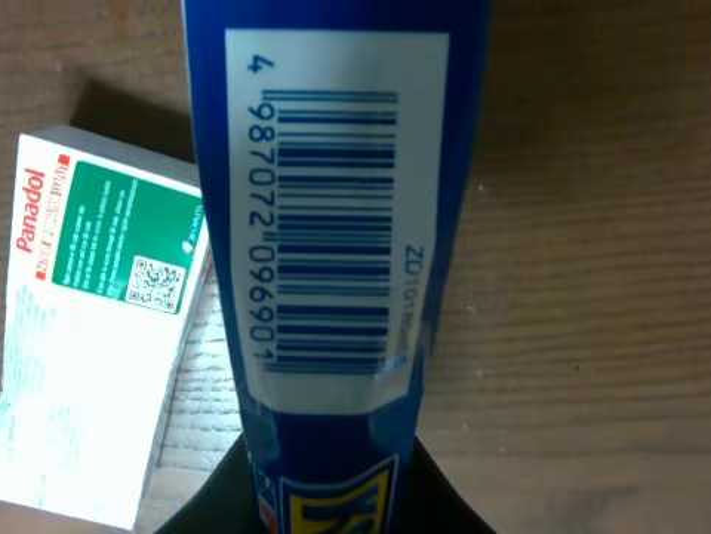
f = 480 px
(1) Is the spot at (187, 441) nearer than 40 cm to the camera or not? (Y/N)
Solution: Y
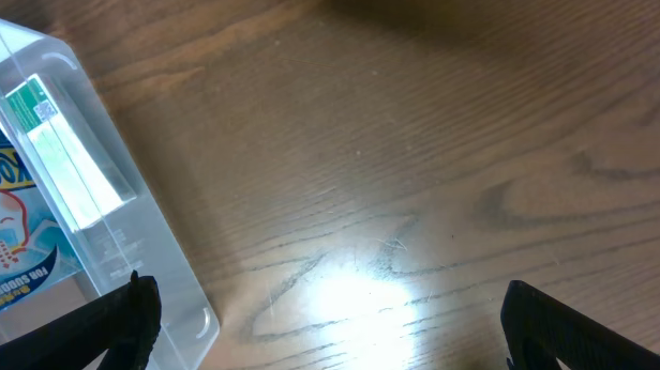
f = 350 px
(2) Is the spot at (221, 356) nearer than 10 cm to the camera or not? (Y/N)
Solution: N
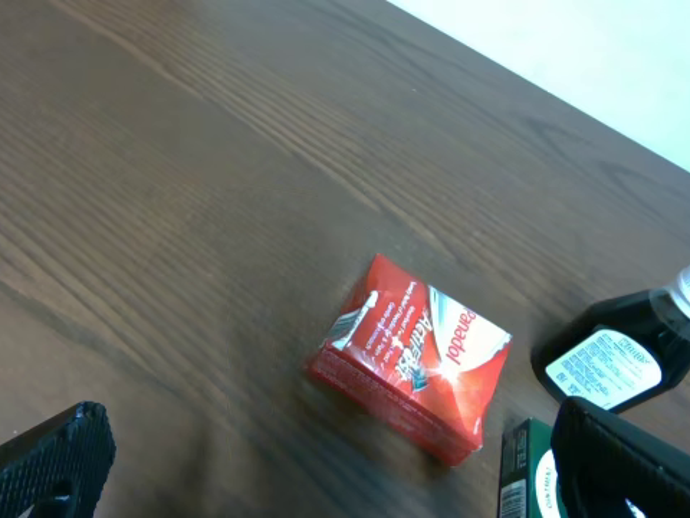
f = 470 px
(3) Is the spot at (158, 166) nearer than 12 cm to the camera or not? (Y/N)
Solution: N
